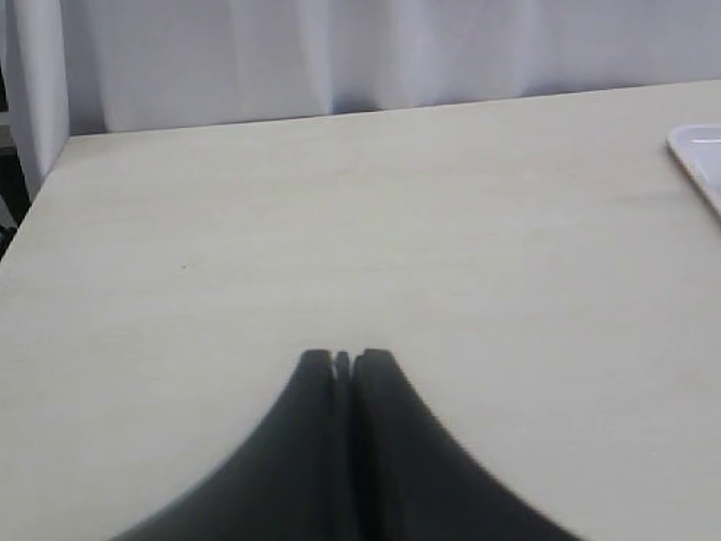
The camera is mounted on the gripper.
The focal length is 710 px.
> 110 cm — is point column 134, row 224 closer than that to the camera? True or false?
True.
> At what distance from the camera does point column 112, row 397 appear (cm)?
About 39.2 cm.
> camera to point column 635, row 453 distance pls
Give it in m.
About 0.330 m.
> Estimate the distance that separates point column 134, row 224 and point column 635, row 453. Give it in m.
About 0.379 m.
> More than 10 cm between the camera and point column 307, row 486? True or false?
False.
